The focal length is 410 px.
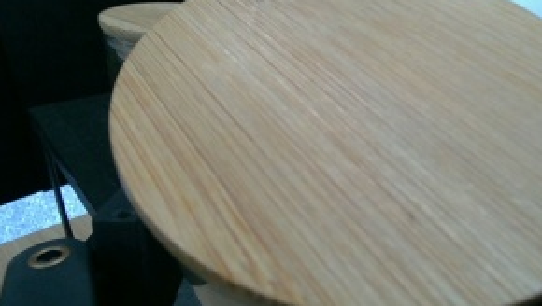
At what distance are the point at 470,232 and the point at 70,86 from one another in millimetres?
1277

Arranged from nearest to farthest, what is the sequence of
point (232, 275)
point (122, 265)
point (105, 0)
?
point (232, 275), point (122, 265), point (105, 0)

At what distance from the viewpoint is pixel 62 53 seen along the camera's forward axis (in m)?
1.124

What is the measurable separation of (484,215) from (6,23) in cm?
121.5

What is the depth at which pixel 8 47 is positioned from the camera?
104.3 centimetres

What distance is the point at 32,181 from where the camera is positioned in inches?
48.83

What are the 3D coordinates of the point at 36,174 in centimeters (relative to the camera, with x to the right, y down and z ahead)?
(-68.4, 6.2, 123.5)

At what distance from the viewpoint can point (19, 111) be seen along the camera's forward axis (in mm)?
1127

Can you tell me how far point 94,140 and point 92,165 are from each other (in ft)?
0.093

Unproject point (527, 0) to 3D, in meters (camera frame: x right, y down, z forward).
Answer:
(0.931, -0.552, 1.391)

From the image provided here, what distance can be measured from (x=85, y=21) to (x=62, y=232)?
810 mm

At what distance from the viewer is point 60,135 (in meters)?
0.266

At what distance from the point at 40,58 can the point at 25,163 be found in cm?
31.0

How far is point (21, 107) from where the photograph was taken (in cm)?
112.6

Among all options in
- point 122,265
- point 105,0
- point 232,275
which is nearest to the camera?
point 232,275

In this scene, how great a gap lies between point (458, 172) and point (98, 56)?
4.142 feet

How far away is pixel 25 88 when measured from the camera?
1.109 meters

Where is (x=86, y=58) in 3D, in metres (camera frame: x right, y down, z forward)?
(-0.513, -0.266, 1.167)

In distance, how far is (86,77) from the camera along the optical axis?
1190mm

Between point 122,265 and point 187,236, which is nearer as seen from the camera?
point 187,236

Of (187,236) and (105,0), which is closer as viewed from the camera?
(187,236)

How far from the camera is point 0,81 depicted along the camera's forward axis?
1.068 m
